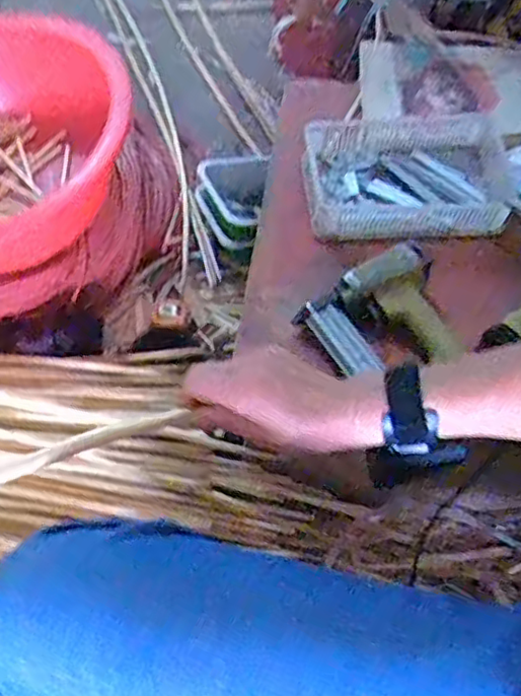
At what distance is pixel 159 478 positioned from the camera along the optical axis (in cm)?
81.1

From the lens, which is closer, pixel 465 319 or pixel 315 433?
pixel 315 433

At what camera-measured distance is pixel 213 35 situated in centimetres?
153.2

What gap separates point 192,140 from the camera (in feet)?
4.297

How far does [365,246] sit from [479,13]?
508mm

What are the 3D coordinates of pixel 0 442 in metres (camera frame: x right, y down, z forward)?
(-0.323, 0.118, 0.792)

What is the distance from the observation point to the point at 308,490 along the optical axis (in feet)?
2.780

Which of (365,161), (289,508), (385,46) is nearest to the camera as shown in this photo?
(289,508)

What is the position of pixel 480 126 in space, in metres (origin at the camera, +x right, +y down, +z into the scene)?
(0.285, -0.283, 0.941)

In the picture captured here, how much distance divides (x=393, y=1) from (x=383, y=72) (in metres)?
0.131

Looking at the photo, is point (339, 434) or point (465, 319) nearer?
point (339, 434)

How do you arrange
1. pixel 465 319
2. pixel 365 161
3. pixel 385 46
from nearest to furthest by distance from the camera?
pixel 465 319 < pixel 365 161 < pixel 385 46

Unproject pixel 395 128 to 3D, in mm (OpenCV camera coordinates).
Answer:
(170, -274, 910)

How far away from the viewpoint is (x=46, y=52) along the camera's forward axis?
104.3cm

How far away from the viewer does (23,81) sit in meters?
1.090

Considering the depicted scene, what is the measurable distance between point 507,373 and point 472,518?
485mm

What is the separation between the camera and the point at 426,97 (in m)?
1.052

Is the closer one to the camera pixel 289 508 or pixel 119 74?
pixel 289 508

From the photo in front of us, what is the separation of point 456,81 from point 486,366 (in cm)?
70.9

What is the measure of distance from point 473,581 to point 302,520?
0.235m

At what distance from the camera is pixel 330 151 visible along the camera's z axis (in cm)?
91.4

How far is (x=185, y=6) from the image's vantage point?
1563 millimetres

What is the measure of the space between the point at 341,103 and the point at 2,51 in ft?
1.745
